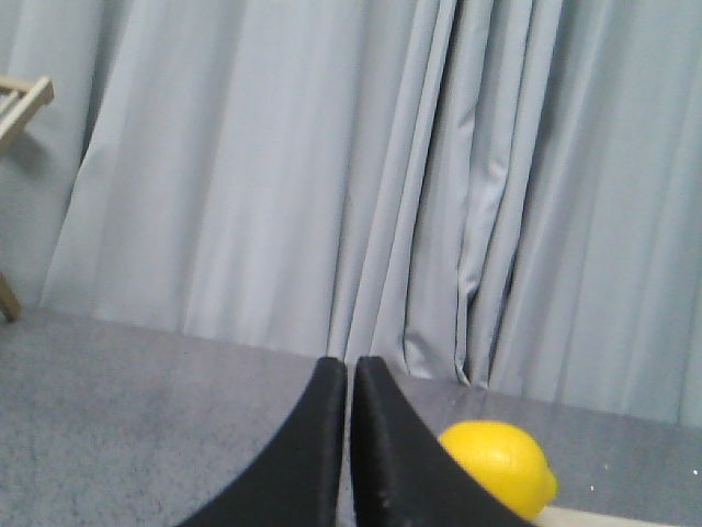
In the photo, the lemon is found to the right of the gripper.
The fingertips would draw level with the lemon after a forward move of 19 cm.
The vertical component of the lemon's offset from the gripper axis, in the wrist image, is 20 cm down.
